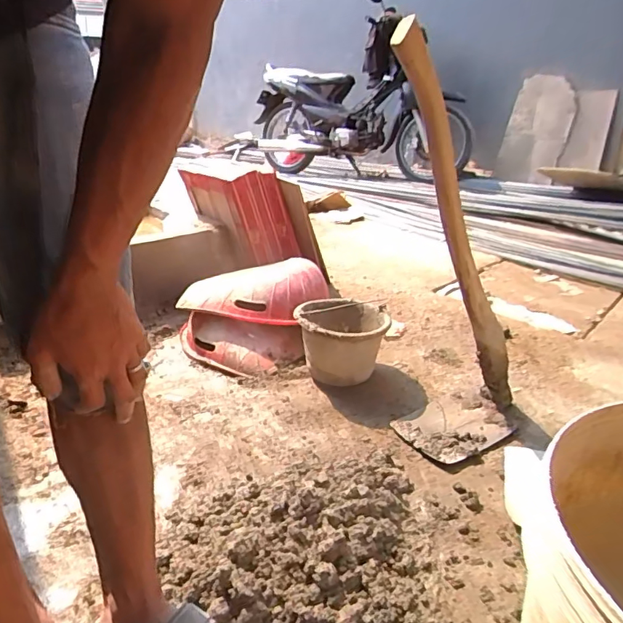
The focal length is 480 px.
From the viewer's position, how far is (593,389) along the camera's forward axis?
112.0 cm

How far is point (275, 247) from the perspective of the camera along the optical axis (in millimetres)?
1593

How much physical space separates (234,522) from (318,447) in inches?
10.95

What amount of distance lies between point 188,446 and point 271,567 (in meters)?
0.39

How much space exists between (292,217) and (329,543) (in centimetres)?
110.9

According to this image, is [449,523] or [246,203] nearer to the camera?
[449,523]

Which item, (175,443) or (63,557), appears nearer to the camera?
(63,557)

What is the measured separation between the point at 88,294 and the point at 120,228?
0.256 feet

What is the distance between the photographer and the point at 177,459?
934mm

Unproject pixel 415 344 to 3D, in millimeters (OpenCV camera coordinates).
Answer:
(281, 90, 1298)

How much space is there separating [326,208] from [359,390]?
1665 millimetres

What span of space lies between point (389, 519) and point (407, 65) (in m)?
0.66

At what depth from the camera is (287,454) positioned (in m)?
0.93

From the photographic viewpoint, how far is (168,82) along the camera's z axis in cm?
31.4

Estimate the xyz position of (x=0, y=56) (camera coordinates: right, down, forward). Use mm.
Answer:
(-246, -202, 391)

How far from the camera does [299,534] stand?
0.69 meters

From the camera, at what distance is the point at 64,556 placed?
72.9cm

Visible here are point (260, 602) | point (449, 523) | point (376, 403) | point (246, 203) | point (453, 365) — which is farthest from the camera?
point (246, 203)

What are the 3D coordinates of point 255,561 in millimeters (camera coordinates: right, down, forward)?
(-74, 331, 633)

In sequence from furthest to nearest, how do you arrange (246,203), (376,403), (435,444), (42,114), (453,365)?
(246,203) → (453,365) → (376,403) → (435,444) → (42,114)

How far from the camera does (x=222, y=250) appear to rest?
1559 millimetres

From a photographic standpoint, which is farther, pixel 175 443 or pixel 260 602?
pixel 175 443

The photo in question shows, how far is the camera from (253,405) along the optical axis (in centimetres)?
107.3
